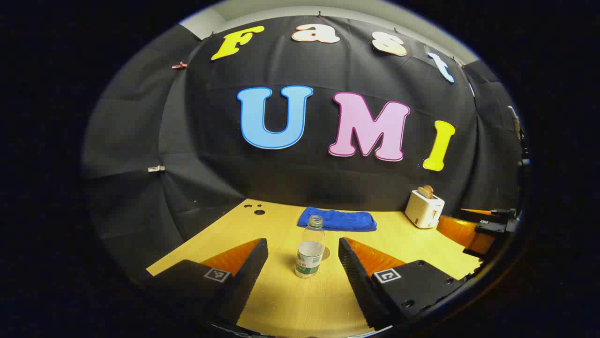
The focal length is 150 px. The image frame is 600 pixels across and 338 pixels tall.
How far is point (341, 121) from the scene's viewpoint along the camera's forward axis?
0.593 metres

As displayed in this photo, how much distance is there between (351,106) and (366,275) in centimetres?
65.7

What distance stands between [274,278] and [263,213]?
40.5 centimetres

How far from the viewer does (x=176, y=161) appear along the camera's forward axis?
614mm

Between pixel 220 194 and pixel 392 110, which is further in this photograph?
pixel 220 194

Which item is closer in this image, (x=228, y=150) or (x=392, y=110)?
(x=392, y=110)

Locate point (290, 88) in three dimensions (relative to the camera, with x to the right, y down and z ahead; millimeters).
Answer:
(-44, -415, 560)

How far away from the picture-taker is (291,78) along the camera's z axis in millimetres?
548

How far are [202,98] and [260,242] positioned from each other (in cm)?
87.6

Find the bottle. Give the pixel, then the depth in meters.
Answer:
(310, 253), 0.278 meters

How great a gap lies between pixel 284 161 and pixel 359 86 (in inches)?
20.75

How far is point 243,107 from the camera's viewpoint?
23.88 inches

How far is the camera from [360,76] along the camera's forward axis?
1.674 ft

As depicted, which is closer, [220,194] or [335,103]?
[335,103]

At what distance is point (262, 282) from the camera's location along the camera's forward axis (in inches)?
11.71

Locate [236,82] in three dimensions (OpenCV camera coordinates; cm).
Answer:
(-31.4, -49.9, 57.0)

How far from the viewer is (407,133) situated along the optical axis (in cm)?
55.6

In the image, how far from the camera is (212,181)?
757 millimetres
